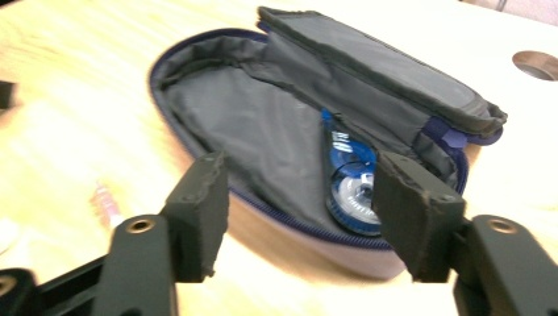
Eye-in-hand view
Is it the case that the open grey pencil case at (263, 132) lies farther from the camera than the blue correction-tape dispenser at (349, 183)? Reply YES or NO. YES
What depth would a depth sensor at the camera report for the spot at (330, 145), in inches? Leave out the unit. 7.8
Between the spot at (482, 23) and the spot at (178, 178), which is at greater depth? spot at (482, 23)
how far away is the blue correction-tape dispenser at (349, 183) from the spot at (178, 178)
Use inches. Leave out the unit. 4.7
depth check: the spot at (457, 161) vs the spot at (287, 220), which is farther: spot at (457, 161)
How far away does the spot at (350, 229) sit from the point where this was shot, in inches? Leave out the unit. 6.6
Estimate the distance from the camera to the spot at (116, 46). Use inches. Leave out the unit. 11.9
